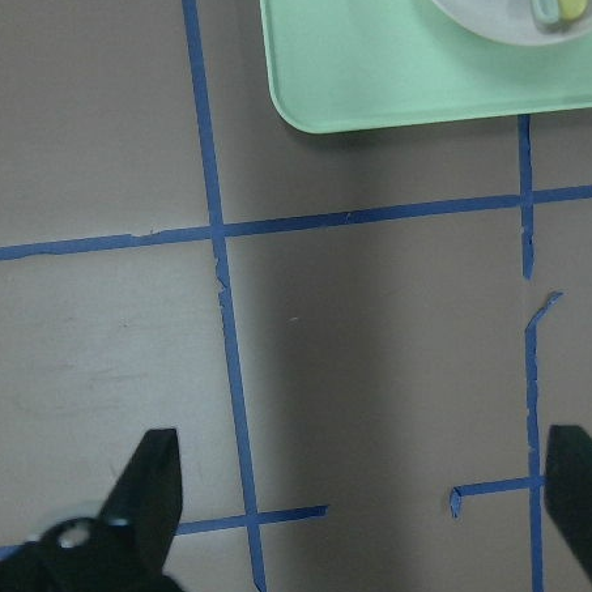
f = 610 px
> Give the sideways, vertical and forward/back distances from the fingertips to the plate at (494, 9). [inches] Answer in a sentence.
Getting the fingertips onto the plate at (494, 9) requires moving 4.3 inches right, 7.1 inches up and 12.8 inches forward.
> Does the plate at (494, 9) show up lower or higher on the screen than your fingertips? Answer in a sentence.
The plate at (494, 9) is higher in the picture.
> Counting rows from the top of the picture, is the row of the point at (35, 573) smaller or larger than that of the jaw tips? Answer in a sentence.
The row number is larger for the point at (35, 573).
